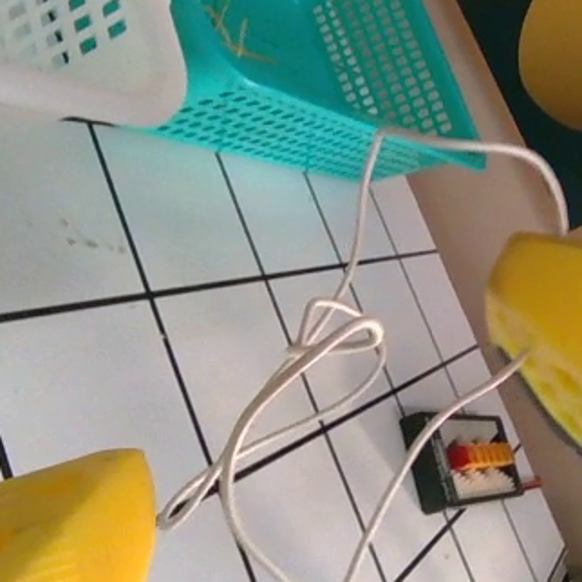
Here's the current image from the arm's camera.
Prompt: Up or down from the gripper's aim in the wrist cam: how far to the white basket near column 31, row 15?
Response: 2.0 cm up.

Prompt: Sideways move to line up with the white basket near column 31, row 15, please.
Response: 14.4 cm to the left.

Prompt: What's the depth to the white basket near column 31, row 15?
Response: About 29.5 cm.

